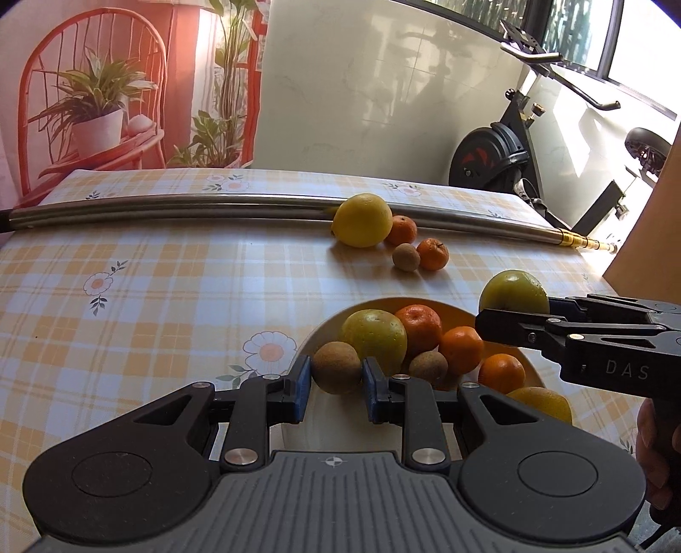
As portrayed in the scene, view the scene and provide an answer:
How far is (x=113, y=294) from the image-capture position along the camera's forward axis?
0.23m

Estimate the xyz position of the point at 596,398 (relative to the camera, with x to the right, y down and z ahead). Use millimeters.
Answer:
(270, 114, 229)

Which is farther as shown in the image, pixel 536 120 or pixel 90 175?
pixel 536 120

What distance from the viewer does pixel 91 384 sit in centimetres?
16.8

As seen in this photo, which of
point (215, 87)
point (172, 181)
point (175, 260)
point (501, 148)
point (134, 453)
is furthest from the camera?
point (501, 148)

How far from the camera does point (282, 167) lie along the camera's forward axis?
54.56 inches

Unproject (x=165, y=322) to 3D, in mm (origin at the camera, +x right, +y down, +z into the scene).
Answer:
(-131, 27, 223)

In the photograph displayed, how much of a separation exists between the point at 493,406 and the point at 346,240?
25.8 centimetres

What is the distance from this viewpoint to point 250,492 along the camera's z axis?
48 mm

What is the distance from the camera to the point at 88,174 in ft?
1.29

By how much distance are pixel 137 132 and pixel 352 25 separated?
3.270ft

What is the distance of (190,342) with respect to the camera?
215 millimetres

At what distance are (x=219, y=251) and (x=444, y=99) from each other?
1.48m

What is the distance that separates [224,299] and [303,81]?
1.25 m

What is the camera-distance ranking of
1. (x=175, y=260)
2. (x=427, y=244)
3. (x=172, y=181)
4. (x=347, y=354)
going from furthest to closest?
(x=172, y=181) > (x=427, y=244) > (x=175, y=260) > (x=347, y=354)

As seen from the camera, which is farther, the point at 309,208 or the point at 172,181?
the point at 172,181

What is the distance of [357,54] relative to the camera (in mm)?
1094

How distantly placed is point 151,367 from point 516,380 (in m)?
0.25

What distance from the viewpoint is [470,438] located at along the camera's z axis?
7.4 centimetres

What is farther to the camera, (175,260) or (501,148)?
(501,148)

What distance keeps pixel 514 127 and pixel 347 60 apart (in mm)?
749

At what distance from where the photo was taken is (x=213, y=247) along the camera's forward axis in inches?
11.77

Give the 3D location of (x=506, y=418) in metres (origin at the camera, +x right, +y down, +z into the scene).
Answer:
(0.048, 0.036, 0.074)
